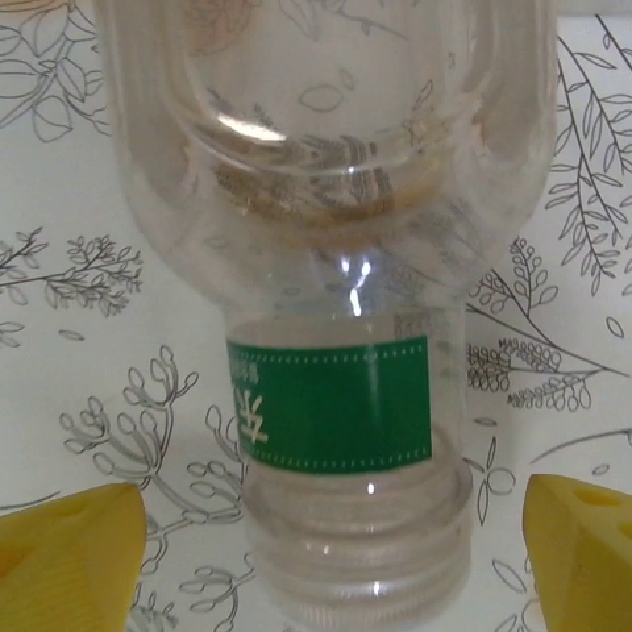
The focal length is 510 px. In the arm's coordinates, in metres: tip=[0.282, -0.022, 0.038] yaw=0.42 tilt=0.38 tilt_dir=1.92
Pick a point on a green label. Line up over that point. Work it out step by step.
Green label: pixel (329, 408)
Going straight down, the gripper lands at: (330, 504)
Error right in the image ≈ -0.001 m
Error up in the image ≈ 0.023 m
Image right, in the arm's axes = (cos(yaw), sin(yaw)) = (cos(0.42), sin(0.42)) = (0.913, 0.408)
Image up, in the arm's axes = (-sin(yaw), cos(yaw)) = (-0.408, 0.913)
Move = error right · image right + error up · image up = -0.001 · (0.913, 0.408) + 0.023 · (-0.408, 0.913) = (-0.010, 0.021) m
Target = tip + move = (0.282, -0.022) + (-0.010, 0.021) = (0.272, -0.001) m
Length of the move = √((-0.010)² + 0.021²) = 0.023 m
Lined up before moving (within 0.02 m)? 0.023 ≥ 0.02, so no
